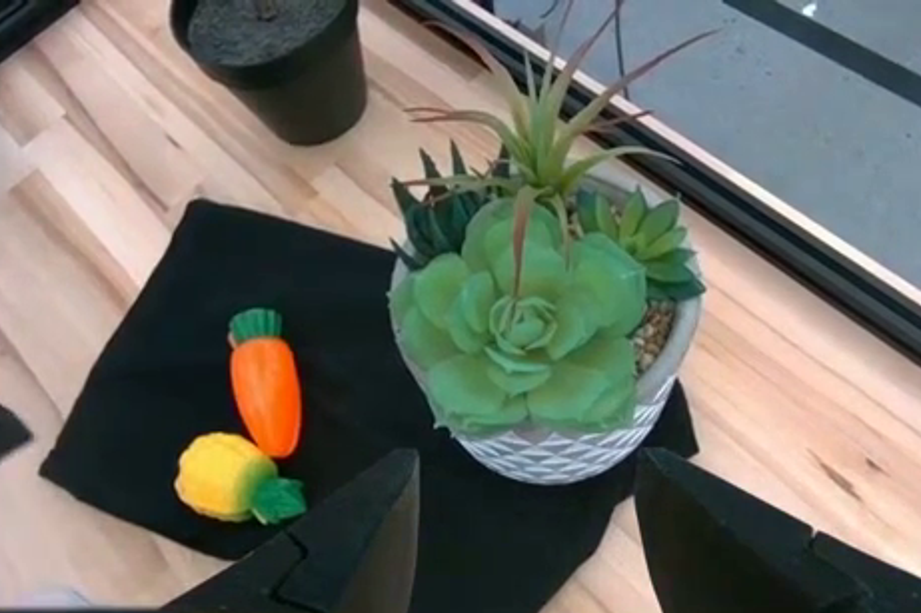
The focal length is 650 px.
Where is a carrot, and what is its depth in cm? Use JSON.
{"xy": [262, 362], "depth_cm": 39.1}
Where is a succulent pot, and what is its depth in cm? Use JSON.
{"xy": [274, 48], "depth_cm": 40.8}
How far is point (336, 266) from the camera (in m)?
0.439
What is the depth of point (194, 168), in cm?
50.1
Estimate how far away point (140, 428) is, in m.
0.417
